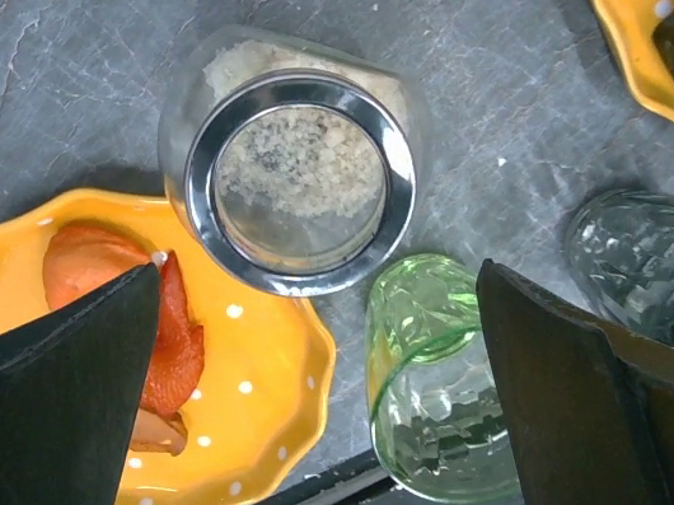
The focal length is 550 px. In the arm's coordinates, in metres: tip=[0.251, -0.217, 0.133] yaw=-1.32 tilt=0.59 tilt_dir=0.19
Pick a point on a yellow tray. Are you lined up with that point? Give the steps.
Yellow tray: pixel (252, 412)
Going straight down, the gripper lands at: (315, 247)
Gap right in the image ≈ -0.032 m
Gap up in the image ≈ -0.131 m
Image right, in the arm's axes = (cos(yaw), sin(yaw)) = (cos(-1.32), sin(-1.32)) = (0.248, -0.969)
Image up, in the arm's axes = (-sin(yaw), cos(yaw)) = (0.969, 0.248)
Move = gap right * image right + gap up * image up = -0.032 * (0.248, -0.969) + (-0.131) * (0.969, 0.248) = (-0.135, -0.001) m
Target = tip + move = (0.251, -0.217) + (-0.135, -0.001) = (0.116, -0.218) m
Length of the move = sqrt((-0.135)^2 + (-0.001)^2) = 0.135 m
Lined up (within 0.02 m)? 0.135 >= 0.02, so no
